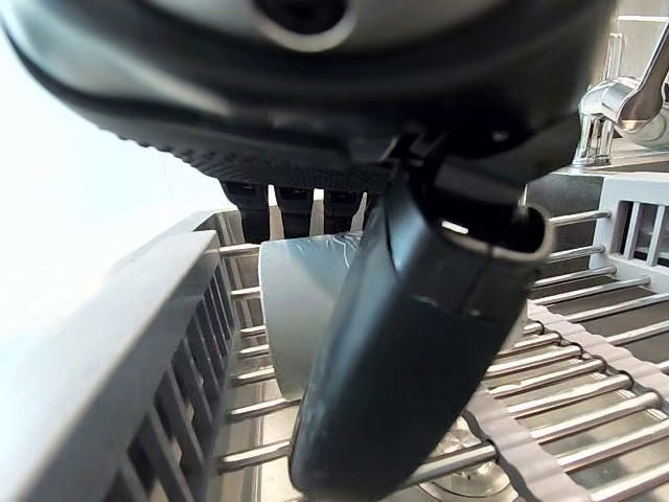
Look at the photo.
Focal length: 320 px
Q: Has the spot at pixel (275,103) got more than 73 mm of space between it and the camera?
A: No.
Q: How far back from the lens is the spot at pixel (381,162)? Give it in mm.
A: 63 mm.
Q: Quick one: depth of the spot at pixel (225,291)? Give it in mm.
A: 177 mm.
